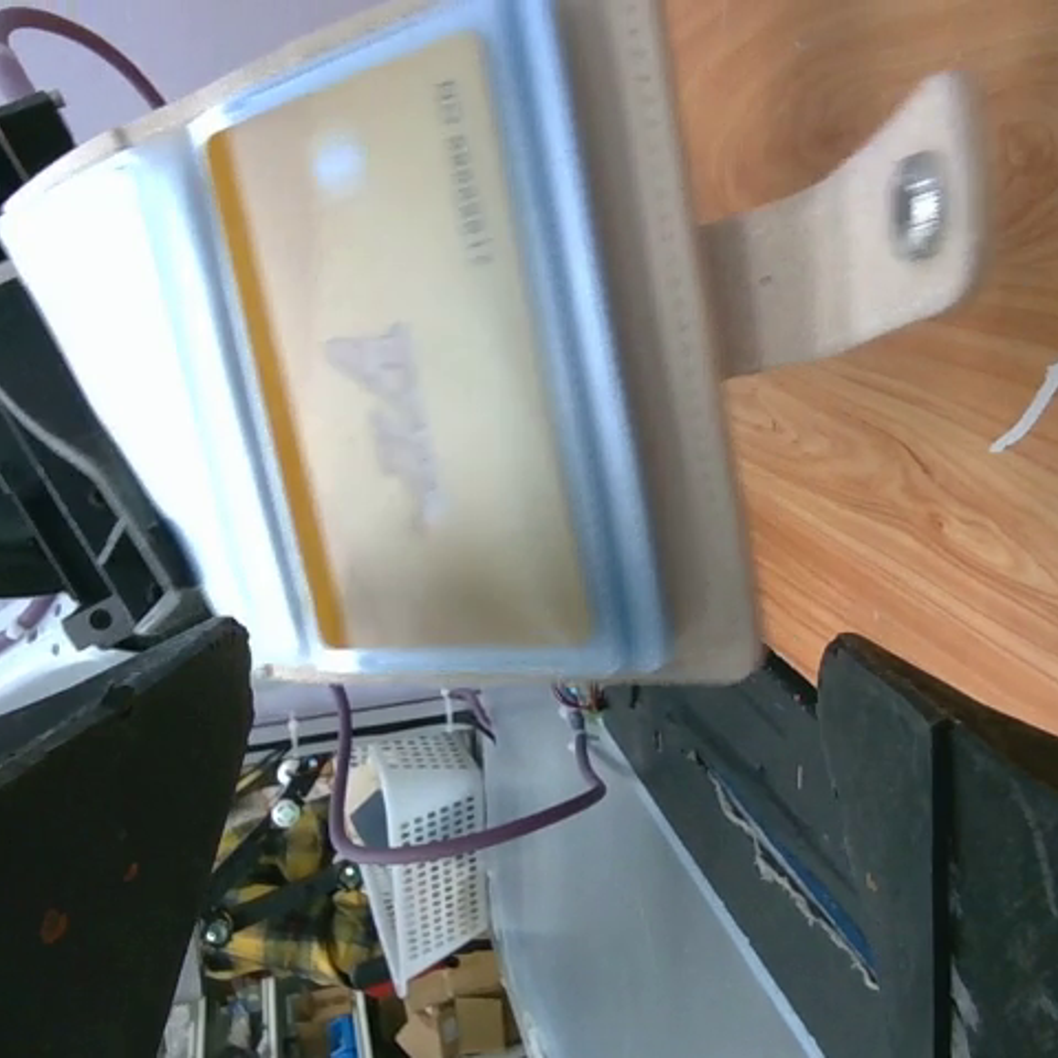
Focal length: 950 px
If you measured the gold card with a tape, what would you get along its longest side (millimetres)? 85
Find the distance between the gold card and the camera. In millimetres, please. 137
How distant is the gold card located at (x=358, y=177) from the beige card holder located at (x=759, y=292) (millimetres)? 60
